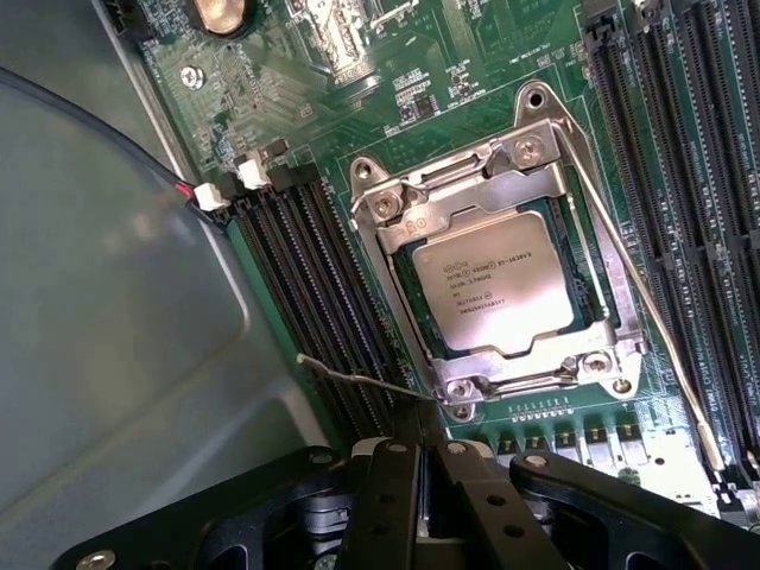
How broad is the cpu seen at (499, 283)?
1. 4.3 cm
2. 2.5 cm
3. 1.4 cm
1. 4.3 cm
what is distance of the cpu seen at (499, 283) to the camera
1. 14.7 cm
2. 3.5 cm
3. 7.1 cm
1. 14.7 cm
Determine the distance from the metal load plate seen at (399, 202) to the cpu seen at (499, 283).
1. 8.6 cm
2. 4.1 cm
2. 4.1 cm
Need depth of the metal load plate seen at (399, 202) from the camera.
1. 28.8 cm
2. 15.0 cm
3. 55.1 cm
2. 15.0 cm
